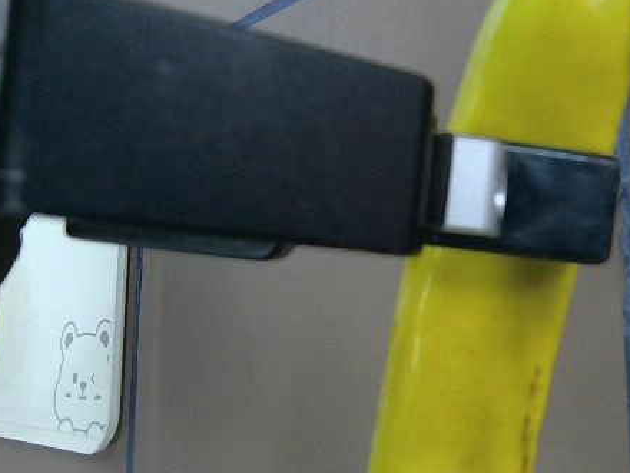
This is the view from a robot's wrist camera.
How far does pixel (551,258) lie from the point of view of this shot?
~10.6cm.
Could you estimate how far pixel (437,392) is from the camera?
~11.8cm.
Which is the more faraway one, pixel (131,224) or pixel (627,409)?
Pixel (627,409).
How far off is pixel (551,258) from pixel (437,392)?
~3.2cm.
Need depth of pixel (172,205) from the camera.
~8.6cm.
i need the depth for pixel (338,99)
~9.2cm.
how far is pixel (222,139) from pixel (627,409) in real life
~23.6cm.
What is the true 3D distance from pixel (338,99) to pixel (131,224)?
~3.2cm.
